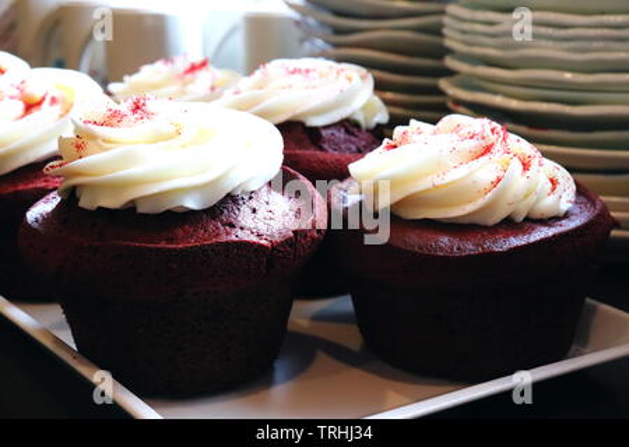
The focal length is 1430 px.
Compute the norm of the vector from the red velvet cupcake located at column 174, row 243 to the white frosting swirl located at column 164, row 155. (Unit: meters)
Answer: It's about 0.025 meters.
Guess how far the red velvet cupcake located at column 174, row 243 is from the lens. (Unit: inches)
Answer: I'd say 14.0 inches.
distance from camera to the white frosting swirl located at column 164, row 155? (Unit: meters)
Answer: Around 0.366 meters.
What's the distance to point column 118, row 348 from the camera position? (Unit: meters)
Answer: Roughly 0.371 meters.
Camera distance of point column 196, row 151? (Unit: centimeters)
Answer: Approximately 36.7 centimeters.
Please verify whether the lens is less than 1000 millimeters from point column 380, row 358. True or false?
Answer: True.
